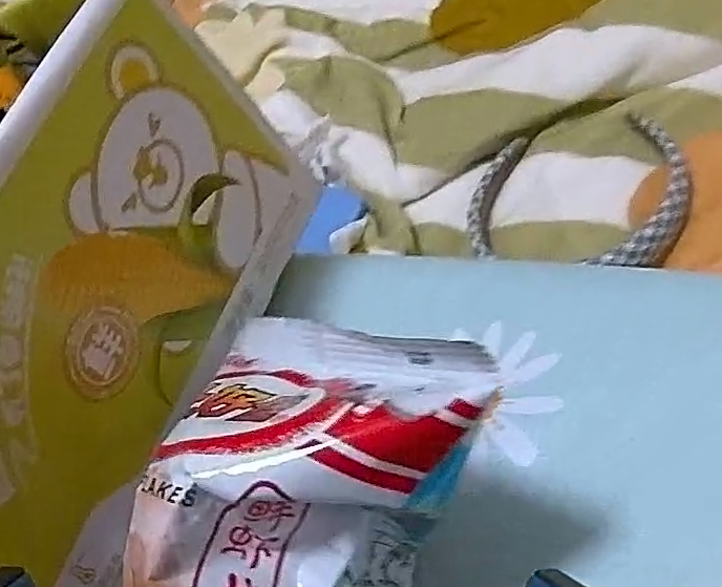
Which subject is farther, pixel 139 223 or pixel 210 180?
pixel 210 180

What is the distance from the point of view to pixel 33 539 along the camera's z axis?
194 millimetres

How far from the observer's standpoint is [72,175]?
0.652 feet

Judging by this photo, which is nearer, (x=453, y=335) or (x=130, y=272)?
(x=130, y=272)

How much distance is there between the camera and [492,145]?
563 millimetres

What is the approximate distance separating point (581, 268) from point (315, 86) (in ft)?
1.59

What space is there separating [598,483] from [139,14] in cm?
18.6

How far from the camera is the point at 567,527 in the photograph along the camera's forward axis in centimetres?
19.2

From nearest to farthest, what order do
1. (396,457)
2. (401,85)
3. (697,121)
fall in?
(396,457)
(697,121)
(401,85)

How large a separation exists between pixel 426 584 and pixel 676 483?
0.07 metres

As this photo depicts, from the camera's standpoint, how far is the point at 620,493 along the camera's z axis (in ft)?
0.62

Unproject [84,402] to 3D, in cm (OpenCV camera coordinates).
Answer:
(-7.6, 2.9, 20.6)

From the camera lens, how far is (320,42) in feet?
2.38

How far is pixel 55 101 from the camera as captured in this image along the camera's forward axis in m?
0.19

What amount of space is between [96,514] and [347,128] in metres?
0.46

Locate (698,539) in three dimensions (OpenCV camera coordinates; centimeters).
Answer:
(8.5, 5.7, 17.4)

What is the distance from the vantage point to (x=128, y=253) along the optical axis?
0.22 meters

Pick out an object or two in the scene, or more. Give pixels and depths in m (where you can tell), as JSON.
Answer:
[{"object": "grey cable", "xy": [578, 188]}, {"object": "box", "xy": [54, 335], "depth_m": 0.195}]
